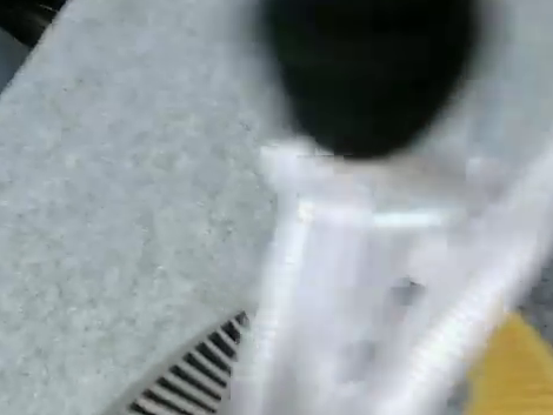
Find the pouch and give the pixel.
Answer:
[352,300]

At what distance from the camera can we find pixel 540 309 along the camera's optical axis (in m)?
0.254

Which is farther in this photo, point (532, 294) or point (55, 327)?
point (55, 327)

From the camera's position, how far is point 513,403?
10.8 centimetres

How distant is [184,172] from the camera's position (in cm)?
36.4

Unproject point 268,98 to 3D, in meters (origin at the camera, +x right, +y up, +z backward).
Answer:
(-0.005, 0.072, -0.357)

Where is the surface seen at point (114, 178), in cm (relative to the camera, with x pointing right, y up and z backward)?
(-11.4, 2.1, -38.6)

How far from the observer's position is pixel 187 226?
0.349 metres

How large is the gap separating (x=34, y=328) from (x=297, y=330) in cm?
29.7

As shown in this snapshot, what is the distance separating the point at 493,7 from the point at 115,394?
32.3 centimetres

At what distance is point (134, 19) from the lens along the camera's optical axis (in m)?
0.429

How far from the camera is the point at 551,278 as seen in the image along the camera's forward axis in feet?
0.843

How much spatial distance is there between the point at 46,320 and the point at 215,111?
18.3 centimetres

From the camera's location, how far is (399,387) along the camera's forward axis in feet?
0.407

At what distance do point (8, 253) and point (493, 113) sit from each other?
34.4 centimetres

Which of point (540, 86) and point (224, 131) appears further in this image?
point (224, 131)

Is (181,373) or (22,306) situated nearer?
(181,373)

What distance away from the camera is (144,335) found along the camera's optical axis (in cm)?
33.6
